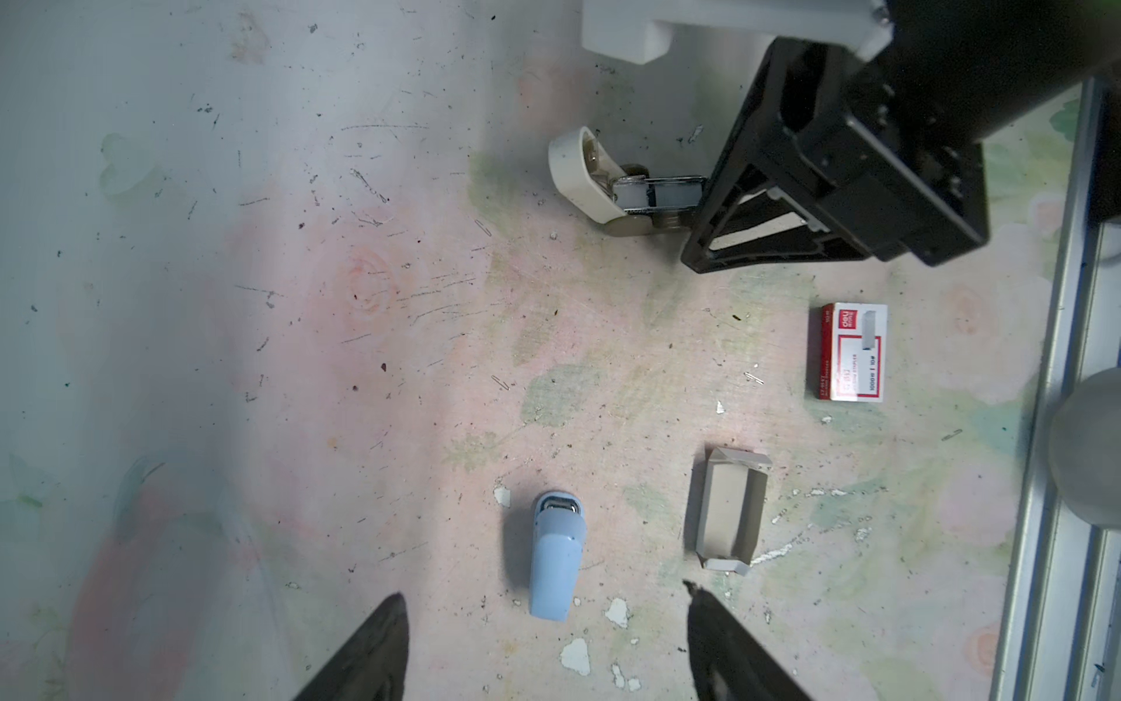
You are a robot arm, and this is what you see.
After the wrist spins the camera 360 degrees about its viewing axis, where does the red-and-white box located at x=850, y=352 appear, left or right?
right
Suppose a toy car drives from the red-and-white box located at x=850, y=352 straight to the photo's left side. Does it have to cross the middle of the photo?
yes
